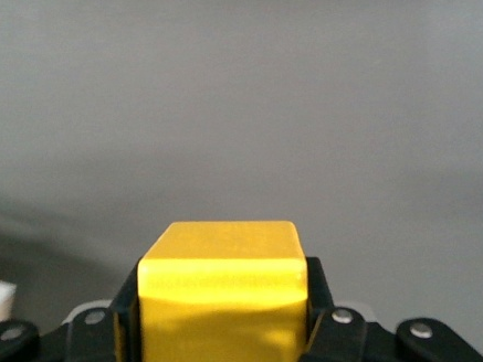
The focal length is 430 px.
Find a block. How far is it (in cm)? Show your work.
Position in the image: (221, 284)
Opposite edges: (140, 309), (305, 309)
Size in the image = 305 − 140 = 165 px
Physical size ≈ 4.7 cm
Depth = focal length × physical size / size in the image = 430 × 4.7 / 165 = 12.2 cm
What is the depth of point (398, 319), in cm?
53.2
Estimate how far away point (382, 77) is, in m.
0.471
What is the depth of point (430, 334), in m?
0.104
